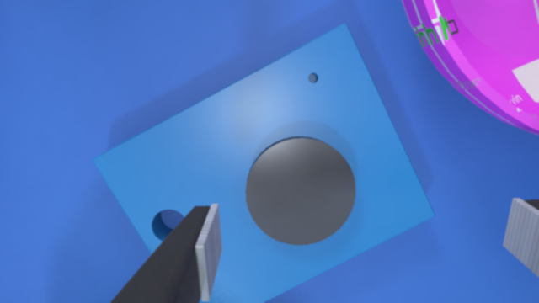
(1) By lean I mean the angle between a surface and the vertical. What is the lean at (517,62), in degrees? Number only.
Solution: 61
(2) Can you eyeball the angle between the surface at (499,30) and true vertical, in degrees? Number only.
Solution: 90
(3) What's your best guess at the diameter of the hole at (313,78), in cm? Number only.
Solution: 0.4
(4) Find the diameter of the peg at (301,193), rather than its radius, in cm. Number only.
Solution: 4.5
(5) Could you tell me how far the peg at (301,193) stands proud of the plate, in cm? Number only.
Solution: 0.6
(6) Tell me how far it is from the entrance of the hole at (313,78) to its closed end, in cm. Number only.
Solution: 0.6
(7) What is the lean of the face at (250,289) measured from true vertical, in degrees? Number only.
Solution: 90
